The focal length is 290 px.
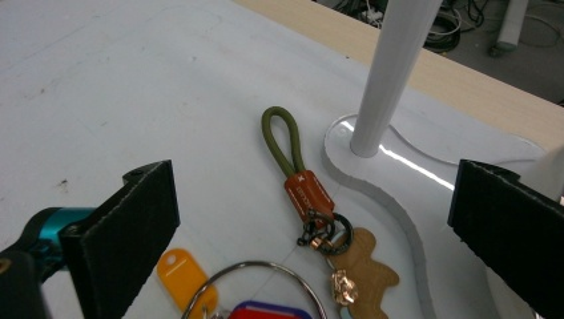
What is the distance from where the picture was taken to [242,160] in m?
0.222

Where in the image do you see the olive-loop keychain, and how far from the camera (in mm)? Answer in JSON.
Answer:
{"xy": [302, 186], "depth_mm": 194}

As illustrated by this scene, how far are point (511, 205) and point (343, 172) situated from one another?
128 millimetres

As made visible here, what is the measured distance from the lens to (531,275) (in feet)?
0.220

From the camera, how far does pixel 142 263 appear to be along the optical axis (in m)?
0.070

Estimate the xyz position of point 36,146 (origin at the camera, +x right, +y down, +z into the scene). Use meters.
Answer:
(-0.203, -0.010, 0.238)

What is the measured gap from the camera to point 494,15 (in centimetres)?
130.3

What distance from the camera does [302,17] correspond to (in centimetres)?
33.0

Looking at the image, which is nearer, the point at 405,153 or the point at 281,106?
the point at 405,153

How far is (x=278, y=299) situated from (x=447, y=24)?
148.0cm

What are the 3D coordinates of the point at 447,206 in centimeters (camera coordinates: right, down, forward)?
(10.4, 3.0, 18.0)

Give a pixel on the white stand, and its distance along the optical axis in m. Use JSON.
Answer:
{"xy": [393, 73], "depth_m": 0.142}

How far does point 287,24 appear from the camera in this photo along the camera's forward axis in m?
0.321

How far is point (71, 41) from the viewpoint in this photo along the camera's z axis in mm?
308

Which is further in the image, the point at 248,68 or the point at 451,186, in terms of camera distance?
the point at 248,68

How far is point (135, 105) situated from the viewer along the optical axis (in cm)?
25.6

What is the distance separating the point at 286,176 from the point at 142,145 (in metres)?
0.121

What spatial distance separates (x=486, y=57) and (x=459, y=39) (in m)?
0.137

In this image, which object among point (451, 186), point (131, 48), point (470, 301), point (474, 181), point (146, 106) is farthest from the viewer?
point (131, 48)
